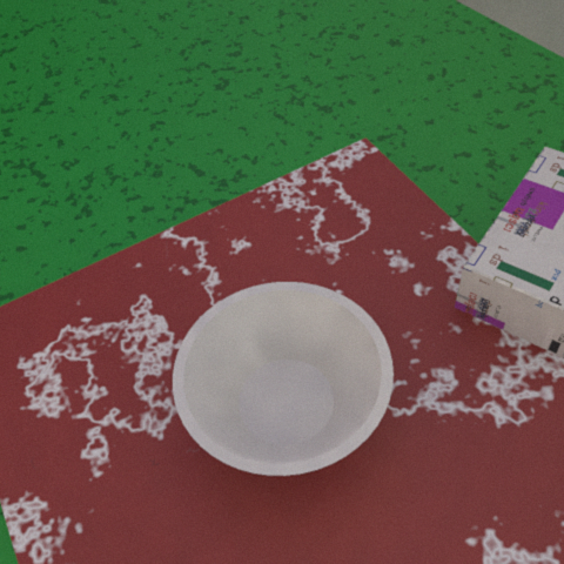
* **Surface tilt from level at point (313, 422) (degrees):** 0
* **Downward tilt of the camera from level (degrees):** 52
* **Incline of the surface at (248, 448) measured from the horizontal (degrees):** 54
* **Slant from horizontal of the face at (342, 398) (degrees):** 51
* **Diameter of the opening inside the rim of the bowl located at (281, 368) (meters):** 0.08
